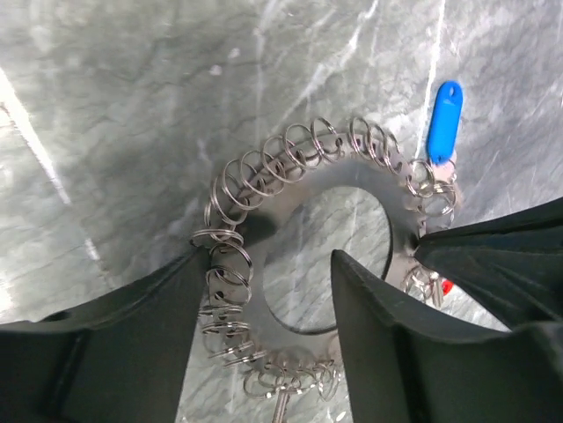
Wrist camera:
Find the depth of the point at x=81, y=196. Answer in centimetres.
~12.5 centimetres
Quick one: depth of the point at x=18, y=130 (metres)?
~0.111 metres
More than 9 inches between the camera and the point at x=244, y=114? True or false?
False
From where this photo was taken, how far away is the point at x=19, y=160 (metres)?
~0.113 metres
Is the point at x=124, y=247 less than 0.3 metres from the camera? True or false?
True
